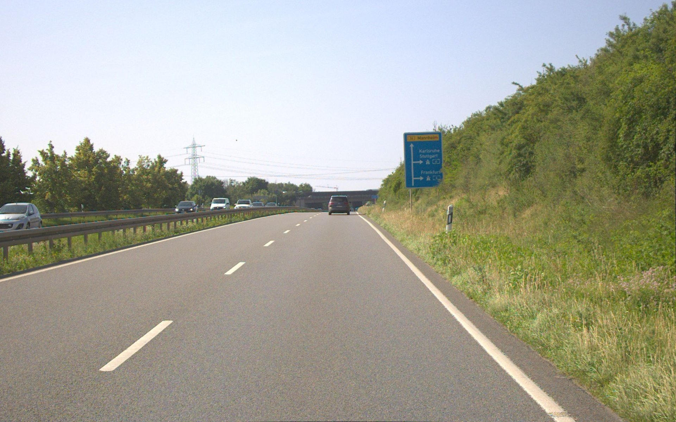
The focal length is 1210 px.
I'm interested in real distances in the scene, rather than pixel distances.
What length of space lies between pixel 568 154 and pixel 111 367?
28265 mm

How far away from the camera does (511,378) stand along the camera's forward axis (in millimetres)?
9938

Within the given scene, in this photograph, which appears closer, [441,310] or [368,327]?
[368,327]

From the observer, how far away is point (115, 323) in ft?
45.4

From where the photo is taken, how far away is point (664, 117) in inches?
944

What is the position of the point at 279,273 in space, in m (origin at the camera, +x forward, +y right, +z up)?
(22.11, -1.04, -1.22)

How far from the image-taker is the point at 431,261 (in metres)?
26.2

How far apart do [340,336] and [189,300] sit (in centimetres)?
433

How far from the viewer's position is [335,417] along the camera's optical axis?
8.25 m

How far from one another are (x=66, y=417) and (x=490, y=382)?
3501 mm

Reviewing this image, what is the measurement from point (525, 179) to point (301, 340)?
108 ft

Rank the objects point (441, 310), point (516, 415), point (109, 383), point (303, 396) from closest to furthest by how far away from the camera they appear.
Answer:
point (516, 415), point (303, 396), point (109, 383), point (441, 310)

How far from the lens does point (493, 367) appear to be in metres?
10.6

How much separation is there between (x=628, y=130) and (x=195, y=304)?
1315 centimetres

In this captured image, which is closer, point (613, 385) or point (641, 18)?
point (613, 385)

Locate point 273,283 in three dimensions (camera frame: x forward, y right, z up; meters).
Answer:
(19.85, -1.03, -1.25)

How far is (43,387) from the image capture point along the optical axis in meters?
9.40

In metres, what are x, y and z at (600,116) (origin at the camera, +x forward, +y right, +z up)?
(31.54, 6.92, 2.34)

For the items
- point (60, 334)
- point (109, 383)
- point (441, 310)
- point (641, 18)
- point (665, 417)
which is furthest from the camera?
point (641, 18)

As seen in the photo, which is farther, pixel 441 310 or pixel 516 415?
pixel 441 310

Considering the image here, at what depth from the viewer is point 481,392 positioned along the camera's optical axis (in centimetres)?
929

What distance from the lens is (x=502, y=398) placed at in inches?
355

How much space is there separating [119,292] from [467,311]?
546cm
